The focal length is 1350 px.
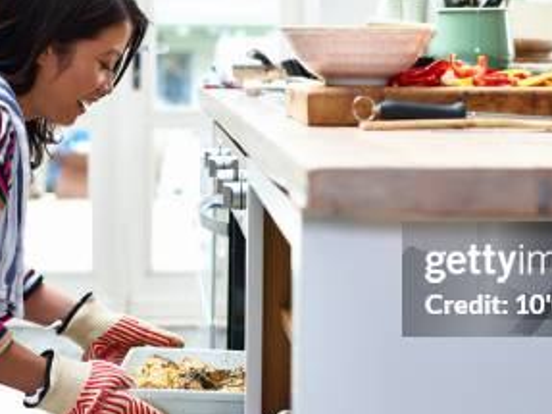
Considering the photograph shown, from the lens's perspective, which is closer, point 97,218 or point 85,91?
point 85,91

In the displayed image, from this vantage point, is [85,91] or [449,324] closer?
[449,324]

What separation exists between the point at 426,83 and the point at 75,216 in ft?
12.1

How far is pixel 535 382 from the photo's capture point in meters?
1.14

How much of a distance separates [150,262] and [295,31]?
12.3 ft

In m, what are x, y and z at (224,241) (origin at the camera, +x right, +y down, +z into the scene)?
(-0.11, 0.07, 2.74)

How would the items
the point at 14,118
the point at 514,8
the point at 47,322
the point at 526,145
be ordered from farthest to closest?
the point at 514,8 → the point at 47,322 → the point at 14,118 → the point at 526,145

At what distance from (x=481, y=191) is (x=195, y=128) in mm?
4234

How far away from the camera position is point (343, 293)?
1112 mm

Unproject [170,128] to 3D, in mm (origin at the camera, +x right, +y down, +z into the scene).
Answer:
(-419, -313, 5335)

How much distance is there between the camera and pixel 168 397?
76.0 inches

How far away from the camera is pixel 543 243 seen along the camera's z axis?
1.15m

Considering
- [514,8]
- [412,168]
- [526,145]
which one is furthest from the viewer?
[514,8]

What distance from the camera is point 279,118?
177cm

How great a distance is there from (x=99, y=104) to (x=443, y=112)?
12.5 feet

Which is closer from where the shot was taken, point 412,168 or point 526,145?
point 412,168

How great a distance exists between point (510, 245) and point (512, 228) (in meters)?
0.02

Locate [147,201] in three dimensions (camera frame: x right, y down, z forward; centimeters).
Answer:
(-51, -2, 532)

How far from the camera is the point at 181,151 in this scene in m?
5.34

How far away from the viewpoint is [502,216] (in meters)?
1.11

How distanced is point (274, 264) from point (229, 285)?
646 millimetres

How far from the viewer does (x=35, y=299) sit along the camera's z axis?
2225 mm

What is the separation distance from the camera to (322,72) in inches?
68.0
